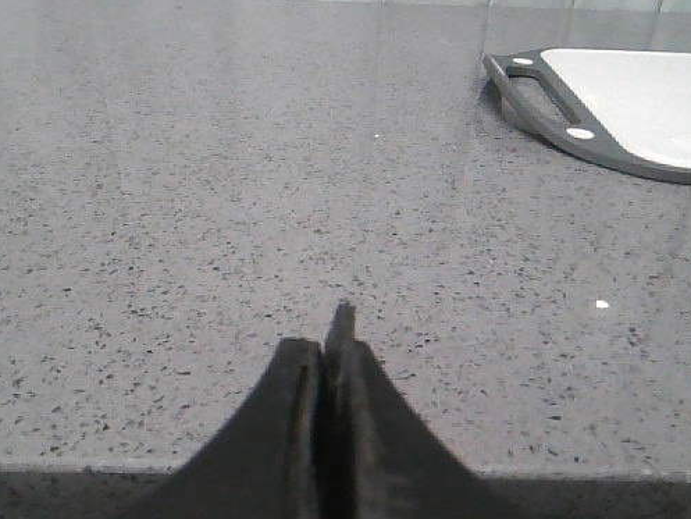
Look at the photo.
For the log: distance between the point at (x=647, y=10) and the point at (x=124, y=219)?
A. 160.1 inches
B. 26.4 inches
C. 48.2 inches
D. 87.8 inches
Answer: B
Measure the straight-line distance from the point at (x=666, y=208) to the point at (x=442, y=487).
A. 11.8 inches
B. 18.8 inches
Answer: A
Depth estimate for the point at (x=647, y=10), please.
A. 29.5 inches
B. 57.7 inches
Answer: A
